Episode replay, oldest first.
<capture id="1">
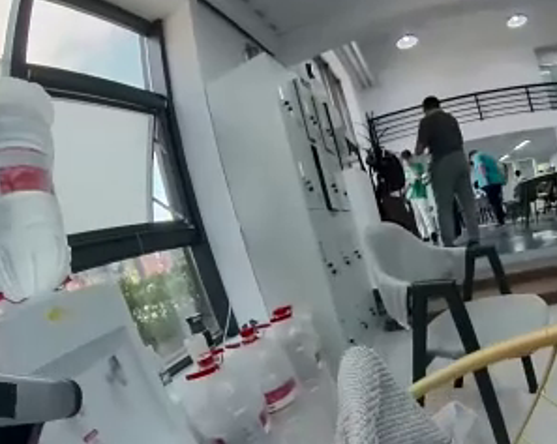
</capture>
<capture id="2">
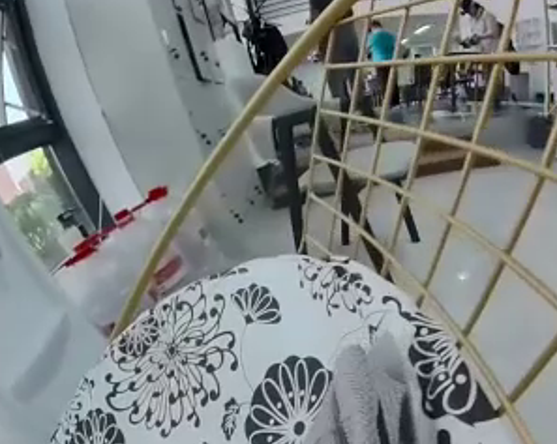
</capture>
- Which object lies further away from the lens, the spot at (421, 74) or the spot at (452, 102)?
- the spot at (421, 74)
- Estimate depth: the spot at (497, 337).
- ~0.57 m
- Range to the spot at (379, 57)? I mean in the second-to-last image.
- ~5.50 m
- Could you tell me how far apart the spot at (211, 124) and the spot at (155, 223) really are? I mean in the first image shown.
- ~0.63 m
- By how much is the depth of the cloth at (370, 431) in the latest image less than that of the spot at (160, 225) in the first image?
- 1.49 m
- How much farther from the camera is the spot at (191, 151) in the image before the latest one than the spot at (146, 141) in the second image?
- 0.32 m
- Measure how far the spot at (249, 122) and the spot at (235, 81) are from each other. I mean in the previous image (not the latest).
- ~0.27 m
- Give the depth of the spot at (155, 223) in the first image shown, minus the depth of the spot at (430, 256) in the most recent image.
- 0.51 m
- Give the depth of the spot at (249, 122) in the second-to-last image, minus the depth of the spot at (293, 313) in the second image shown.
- 1.38 m
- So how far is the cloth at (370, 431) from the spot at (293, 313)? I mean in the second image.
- ~0.14 m
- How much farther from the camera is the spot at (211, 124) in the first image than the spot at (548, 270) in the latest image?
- 1.01 m
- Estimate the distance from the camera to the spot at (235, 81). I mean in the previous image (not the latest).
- ~1.65 m
